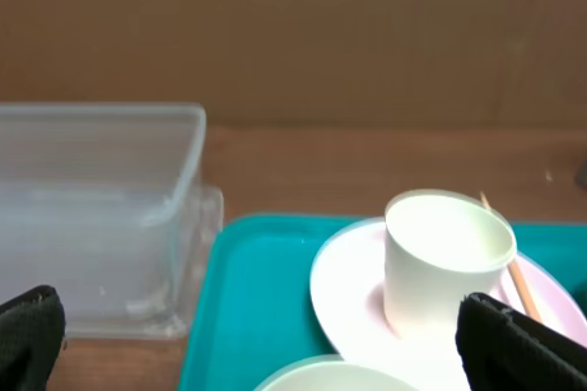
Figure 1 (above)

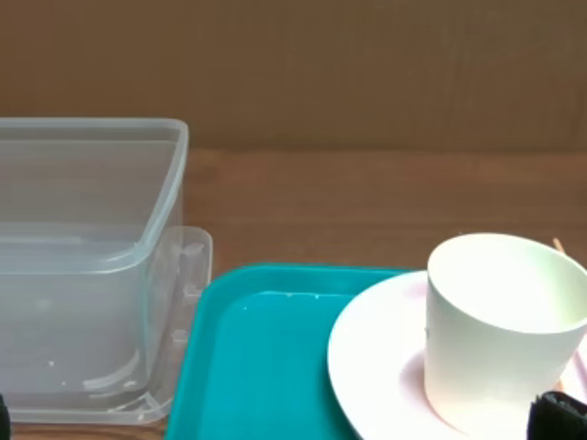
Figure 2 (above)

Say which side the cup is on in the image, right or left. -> Right
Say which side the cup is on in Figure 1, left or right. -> Right
